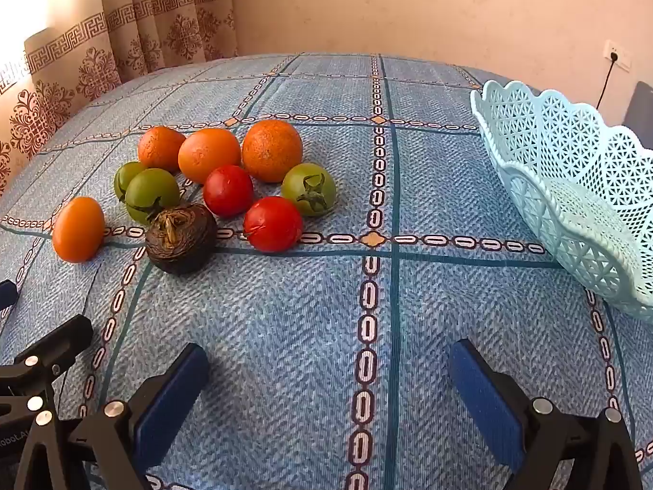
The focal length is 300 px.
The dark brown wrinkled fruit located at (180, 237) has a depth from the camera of 12.8 cm.
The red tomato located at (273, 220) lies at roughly 13.2 cm from the camera.
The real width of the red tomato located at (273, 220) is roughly 2.8 cm.
